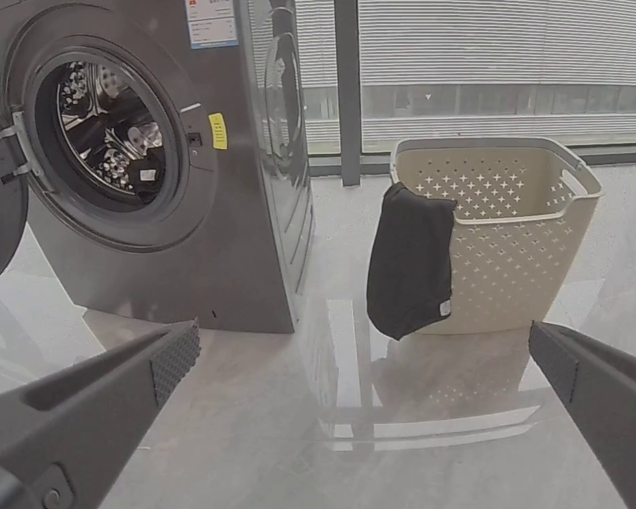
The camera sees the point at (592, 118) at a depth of 111.7 cm.
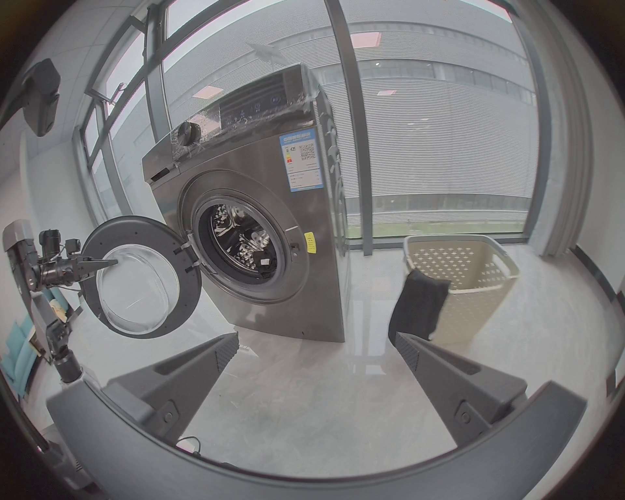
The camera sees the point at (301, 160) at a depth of 28.8 cm.
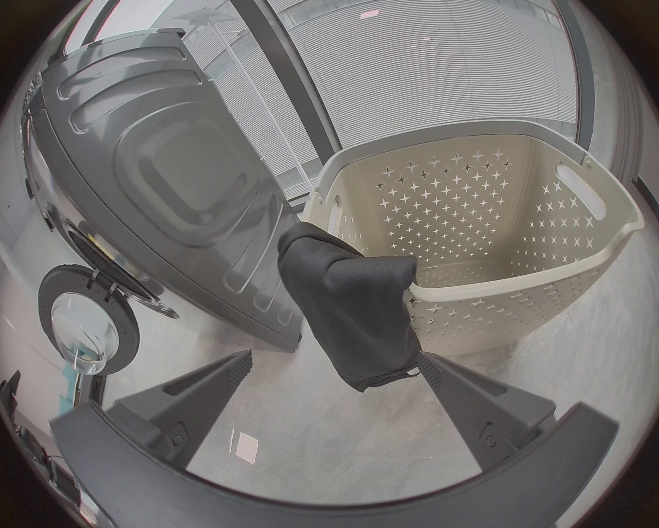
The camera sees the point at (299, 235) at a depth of 14.1 cm.
